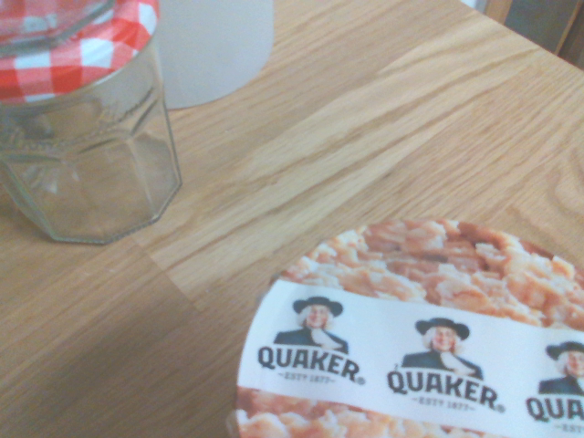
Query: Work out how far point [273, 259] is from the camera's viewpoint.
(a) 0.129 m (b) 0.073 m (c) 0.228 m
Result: c
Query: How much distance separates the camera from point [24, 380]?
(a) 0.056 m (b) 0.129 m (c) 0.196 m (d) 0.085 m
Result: c
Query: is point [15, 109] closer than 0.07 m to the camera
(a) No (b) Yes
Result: a
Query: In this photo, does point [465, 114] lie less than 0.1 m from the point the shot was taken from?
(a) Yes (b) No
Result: b
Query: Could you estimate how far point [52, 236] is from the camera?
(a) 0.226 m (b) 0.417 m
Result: a
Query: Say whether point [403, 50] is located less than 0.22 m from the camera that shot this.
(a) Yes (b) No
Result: b
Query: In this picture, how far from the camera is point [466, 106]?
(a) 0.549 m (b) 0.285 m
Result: b
